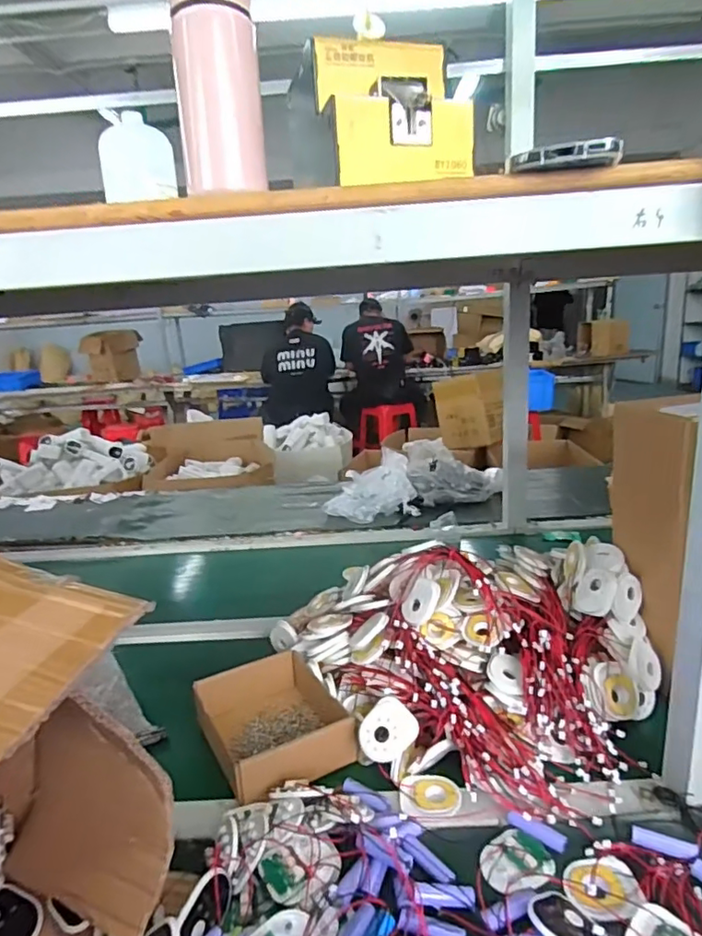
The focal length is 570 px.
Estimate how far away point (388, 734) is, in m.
0.571
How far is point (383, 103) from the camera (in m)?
0.463
